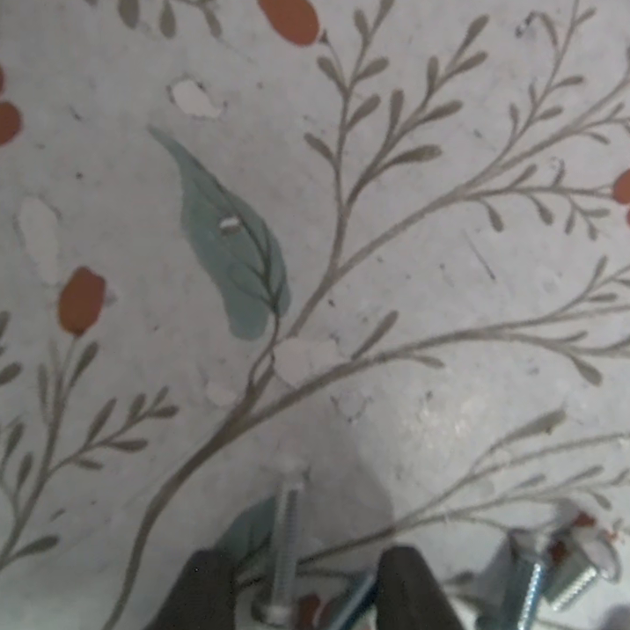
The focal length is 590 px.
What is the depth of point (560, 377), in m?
0.097
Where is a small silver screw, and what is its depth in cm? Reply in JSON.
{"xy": [589, 562], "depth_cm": 10.1}
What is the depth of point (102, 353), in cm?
8.9
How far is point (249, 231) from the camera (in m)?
0.088
